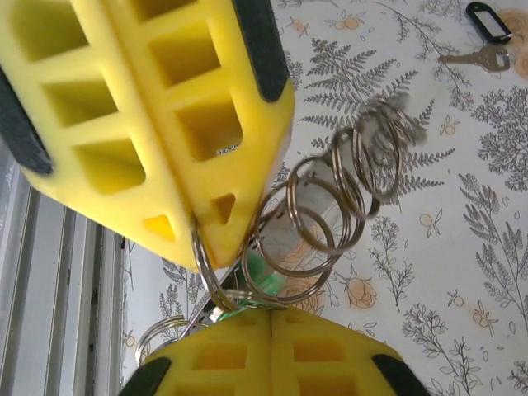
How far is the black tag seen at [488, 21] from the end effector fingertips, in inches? 12.0 in.
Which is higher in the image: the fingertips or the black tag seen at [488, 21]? The black tag seen at [488, 21].
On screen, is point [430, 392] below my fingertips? Yes.
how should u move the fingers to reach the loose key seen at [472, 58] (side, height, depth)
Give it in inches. Right: 6.4 in, up: 2.5 in, forward: 8.1 in.
